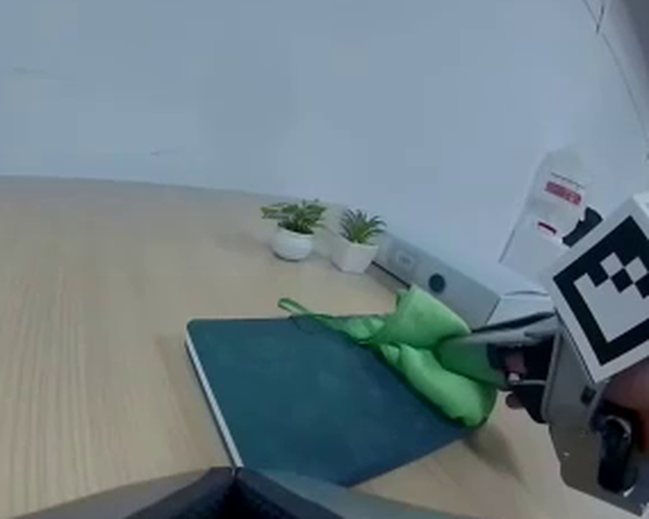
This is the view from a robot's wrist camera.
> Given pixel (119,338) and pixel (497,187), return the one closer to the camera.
Closer: pixel (119,338)
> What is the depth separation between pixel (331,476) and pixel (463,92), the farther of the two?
About 1.119 m.
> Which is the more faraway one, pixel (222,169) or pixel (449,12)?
Pixel (449,12), I'd say.
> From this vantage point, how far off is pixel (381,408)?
Pixel (381,408) sits about 0.233 m away.
